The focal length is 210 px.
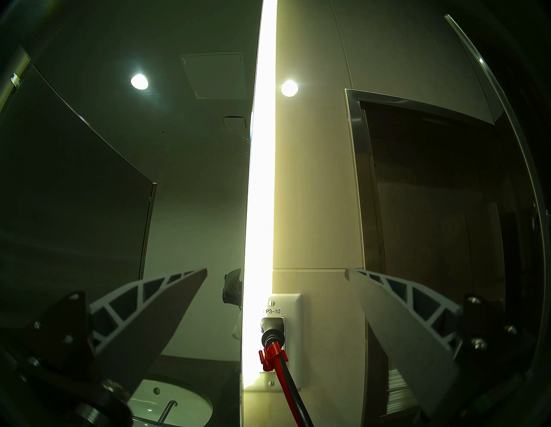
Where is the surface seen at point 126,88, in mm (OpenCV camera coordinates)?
(-1291, -1092, 1556)

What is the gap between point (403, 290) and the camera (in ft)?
0.253

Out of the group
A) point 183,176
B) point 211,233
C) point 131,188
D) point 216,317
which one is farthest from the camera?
point 183,176

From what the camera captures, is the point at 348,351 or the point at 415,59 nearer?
the point at 348,351

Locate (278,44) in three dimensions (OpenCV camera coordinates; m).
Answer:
(0.007, -0.336, 0.371)

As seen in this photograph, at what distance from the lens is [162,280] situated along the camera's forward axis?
0.270 feet

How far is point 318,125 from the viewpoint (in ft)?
1.069

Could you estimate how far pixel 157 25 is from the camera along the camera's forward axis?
1.333 meters

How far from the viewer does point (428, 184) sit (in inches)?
16.61

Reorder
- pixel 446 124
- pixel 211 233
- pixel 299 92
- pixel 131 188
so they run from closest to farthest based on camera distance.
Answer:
pixel 299 92
pixel 446 124
pixel 131 188
pixel 211 233

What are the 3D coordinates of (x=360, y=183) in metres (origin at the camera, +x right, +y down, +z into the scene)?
(0.125, -0.045, 0.300)

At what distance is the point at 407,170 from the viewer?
1.392 ft

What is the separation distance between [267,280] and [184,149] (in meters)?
1.639

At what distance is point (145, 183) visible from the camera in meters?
1.285

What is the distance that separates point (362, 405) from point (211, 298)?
1.254m

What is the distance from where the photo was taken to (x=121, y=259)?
106.2 cm

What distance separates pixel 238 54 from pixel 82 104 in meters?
1.501

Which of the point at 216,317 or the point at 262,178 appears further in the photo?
the point at 216,317

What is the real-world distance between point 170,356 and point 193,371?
23.3cm

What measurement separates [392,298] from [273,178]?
0.244 meters

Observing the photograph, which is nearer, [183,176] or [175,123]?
[183,176]

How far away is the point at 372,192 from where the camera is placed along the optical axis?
29.8 centimetres

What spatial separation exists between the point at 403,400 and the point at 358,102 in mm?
481
